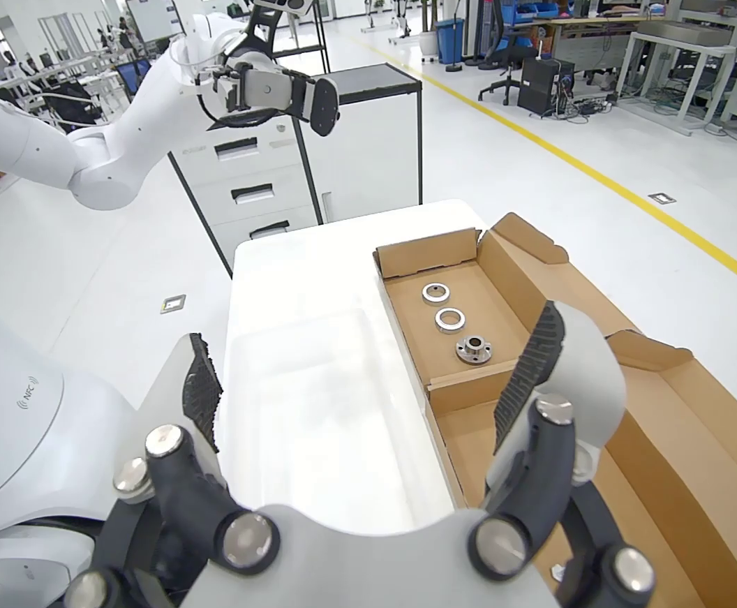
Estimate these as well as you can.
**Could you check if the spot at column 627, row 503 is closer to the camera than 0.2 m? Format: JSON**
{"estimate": false}

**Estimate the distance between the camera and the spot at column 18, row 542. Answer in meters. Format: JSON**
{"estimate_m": 0.348}

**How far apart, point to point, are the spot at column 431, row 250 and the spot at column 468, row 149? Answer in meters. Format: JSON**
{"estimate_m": 2.510}

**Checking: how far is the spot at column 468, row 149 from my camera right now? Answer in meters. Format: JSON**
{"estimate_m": 2.771}

